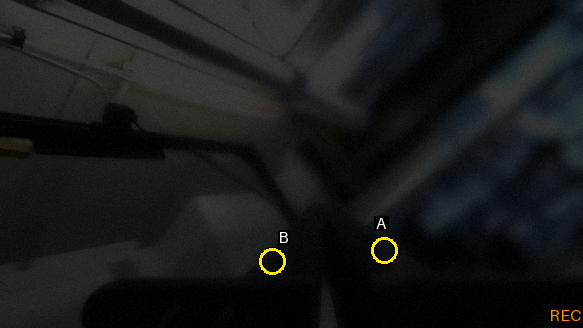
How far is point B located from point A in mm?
26 mm
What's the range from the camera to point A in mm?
70 mm
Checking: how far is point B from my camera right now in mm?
64 mm
